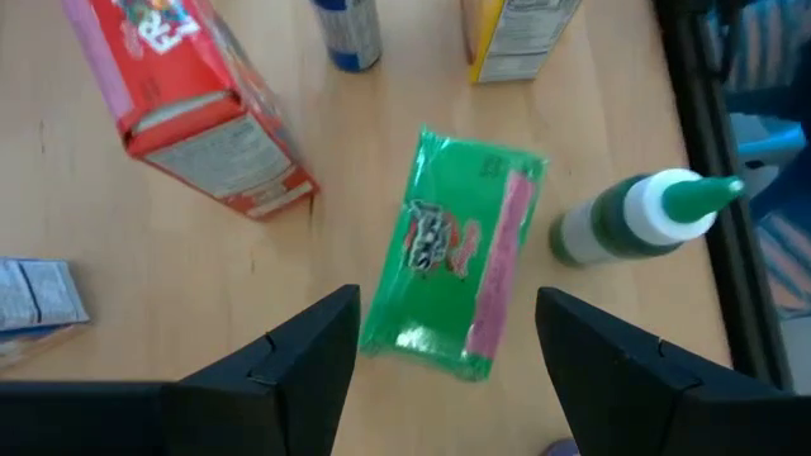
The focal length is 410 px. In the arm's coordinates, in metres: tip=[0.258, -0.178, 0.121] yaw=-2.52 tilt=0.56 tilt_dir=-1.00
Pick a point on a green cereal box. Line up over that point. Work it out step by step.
Green cereal box: at (459, 257)
Where the gripper would land: (445, 304)
Offset right in the image ≈ 0.004 m
Offset up in the image ≈ 0.012 m
Image right, in the arm's axes = (cos(yaw), sin(yaw)) = (cos(-2.52), sin(-2.52)) = (-0.813, -0.582)
Image up, in the arm's axes = (-sin(yaw), cos(yaw)) = (0.582, -0.813)
Move = offset right · image right + offset up · image up = 0.004 · (-0.813, -0.582) + 0.012 · (0.582, -0.813) = (0.004, -0.012) m
New position = tip + move = (0.258, -0.178) + (0.004, -0.012) = (0.262, -0.190) m
Length of the move = √(0.004² + (-0.012)²) = 0.013 m
Lined up before the move (within 0.02 m)? 0.013 < 0.02, so yes
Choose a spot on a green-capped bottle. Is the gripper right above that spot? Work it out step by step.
Green-capped bottle: at (640, 219)
Where the gripper would land: (445, 304)
Offset right in the image ≈ 0.078 m
Offset up in the image ≈ 0.032 m
Image right, in the arm's axes = (cos(yaw), sin(yaw)) = (cos(-2.52), sin(-2.52)) = (-0.813, -0.582)
Image up, in the arm's axes = (-sin(yaw), cos(yaw)) = (0.582, -0.813)
Move = offset right · image right + offset up · image up = 0.078 · (-0.813, -0.582) + 0.032 · (0.582, -0.813) = (-0.045, -0.071) m
New position = tip + move = (0.258, -0.178) + (-0.045, -0.071) = (0.213, -0.249) m
Length of the move = √((-0.045)² + (-0.071)²) = 0.084 m
Lined up (within 0.02 m)? 0.084 ≥ 0.02, so no
